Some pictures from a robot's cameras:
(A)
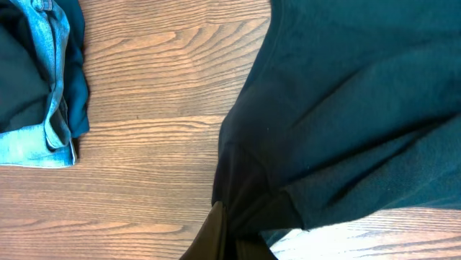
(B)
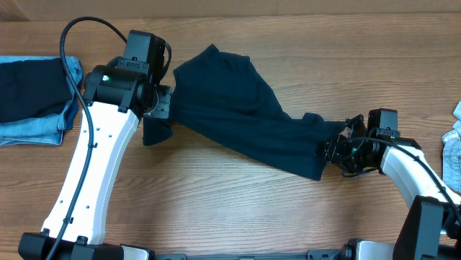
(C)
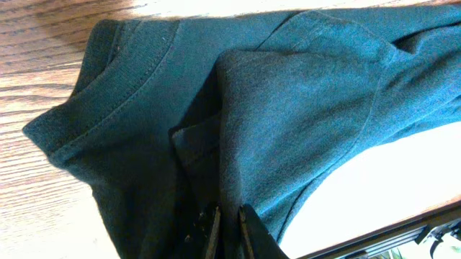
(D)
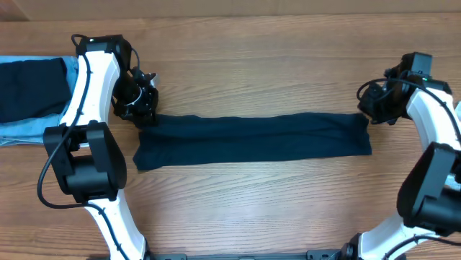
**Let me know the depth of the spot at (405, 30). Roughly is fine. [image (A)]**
Around 28 cm.

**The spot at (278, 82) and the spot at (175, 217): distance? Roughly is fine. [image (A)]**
24 cm

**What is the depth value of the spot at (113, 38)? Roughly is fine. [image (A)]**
Depth: 35 cm.

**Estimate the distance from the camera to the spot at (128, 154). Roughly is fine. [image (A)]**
I'd say 36 cm.

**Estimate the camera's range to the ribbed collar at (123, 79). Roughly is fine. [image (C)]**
13 cm, roughly.

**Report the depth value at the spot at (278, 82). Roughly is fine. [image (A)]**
I'd say 30 cm.

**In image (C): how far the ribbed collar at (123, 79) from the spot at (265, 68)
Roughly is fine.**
Estimated: 8 cm.

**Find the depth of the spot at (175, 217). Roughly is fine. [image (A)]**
Looks like 35 cm.

